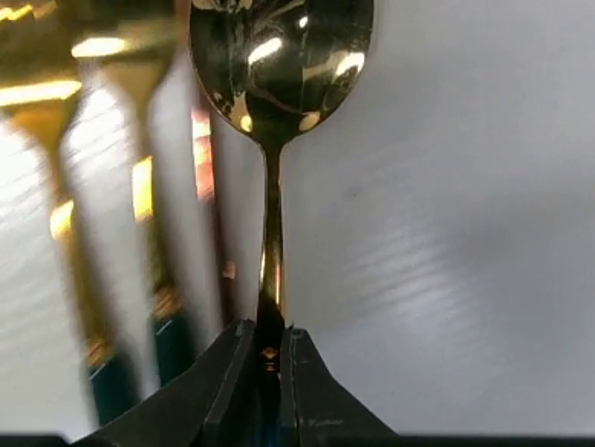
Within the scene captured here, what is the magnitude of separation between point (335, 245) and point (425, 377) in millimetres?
49

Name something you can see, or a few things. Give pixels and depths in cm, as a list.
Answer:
- thin brown stick (208,179): 15.0 cm
- gold spoon (282,19): 13.8 cm

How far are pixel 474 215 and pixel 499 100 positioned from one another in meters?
0.030

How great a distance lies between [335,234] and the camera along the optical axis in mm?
158

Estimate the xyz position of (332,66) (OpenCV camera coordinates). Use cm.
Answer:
(0.8, -3.6, 14.2)

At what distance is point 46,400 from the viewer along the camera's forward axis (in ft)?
0.508

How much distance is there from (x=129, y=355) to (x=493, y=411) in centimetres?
10.9

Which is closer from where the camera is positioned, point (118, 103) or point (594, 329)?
point (118, 103)

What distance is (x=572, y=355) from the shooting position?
179mm

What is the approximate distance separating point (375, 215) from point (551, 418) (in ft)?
0.293

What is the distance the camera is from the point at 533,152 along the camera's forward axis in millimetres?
163

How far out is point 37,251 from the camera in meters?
0.147

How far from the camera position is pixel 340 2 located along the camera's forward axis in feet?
0.458

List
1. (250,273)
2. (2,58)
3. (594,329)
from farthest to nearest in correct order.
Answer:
(594,329), (250,273), (2,58)

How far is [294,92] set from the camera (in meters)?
0.141

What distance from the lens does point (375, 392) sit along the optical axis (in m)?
0.171

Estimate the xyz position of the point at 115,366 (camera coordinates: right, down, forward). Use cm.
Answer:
(-4.8, 3.8, 15.5)
